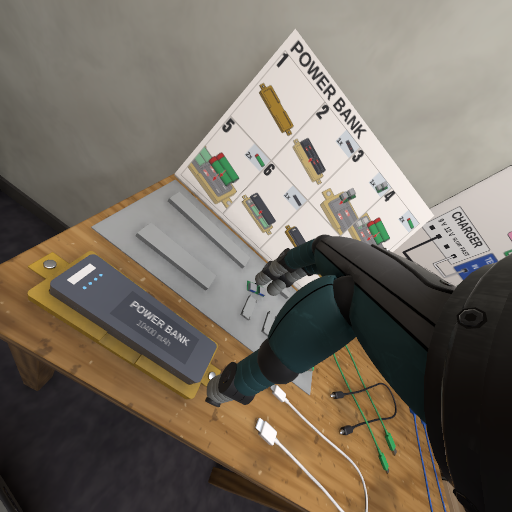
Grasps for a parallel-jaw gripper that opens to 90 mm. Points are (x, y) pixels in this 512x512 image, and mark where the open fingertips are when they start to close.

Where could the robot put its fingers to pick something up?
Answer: [[167, 270], [187, 248]]

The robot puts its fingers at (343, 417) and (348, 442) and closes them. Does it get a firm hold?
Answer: Yes

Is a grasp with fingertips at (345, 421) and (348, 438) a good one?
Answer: Yes

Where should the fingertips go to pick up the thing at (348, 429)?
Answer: [[348, 417], [353, 437]]

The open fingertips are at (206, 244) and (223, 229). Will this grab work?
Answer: Yes

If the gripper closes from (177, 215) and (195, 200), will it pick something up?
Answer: No

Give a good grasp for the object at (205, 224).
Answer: [[200, 243], [220, 222]]

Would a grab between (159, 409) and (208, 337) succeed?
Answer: No

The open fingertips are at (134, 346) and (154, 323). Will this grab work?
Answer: No

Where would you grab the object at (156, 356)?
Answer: [[99, 361], [162, 300]]

